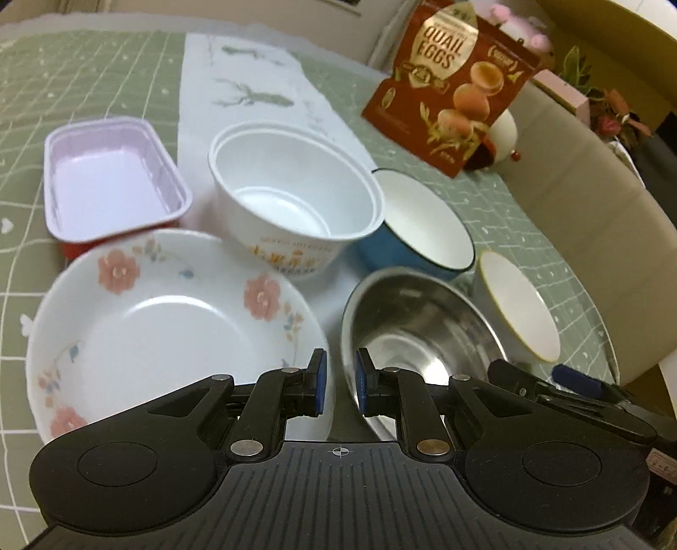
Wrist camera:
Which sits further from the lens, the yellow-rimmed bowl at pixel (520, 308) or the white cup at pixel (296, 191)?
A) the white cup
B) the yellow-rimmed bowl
B

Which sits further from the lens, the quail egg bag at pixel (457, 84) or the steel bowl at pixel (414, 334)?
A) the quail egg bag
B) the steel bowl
A

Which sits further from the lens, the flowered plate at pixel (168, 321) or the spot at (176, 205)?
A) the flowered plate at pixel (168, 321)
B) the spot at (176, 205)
B

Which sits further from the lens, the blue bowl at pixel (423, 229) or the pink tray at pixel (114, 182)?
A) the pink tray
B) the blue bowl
B

